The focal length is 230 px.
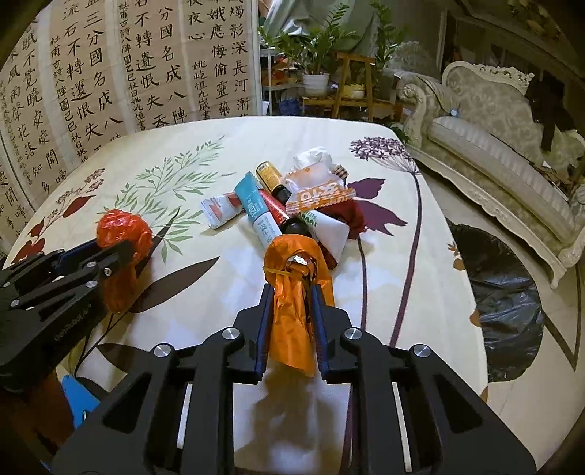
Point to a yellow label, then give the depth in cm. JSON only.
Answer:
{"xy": [268, 177], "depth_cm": 23.3}

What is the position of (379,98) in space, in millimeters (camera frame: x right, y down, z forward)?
(509, -815, 1081)

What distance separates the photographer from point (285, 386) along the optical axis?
0.116 metres

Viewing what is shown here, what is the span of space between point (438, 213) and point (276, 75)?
139.3 cm

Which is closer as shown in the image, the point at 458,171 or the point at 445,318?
the point at 445,318

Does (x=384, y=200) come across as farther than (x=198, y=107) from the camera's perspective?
No

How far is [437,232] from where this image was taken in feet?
0.659

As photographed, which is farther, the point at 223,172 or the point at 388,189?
the point at 223,172

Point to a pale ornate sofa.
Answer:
(494,146)

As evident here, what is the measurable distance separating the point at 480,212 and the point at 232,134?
1.621 meters

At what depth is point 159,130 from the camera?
1.455 feet

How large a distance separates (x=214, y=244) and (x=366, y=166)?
0.221 meters

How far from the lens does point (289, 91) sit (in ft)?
4.084

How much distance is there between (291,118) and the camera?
0.426m

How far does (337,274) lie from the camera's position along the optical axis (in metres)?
0.173

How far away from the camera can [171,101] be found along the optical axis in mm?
730

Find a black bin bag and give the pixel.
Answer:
(501, 299)

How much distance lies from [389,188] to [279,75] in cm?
133.9

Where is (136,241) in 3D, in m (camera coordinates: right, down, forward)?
(-0.122, 0.004, 0.145)

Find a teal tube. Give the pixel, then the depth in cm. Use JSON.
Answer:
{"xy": [255, 208], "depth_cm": 19.1}

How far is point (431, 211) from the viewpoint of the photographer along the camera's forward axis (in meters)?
0.223

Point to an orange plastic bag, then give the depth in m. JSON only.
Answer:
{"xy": [292, 263], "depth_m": 0.122}
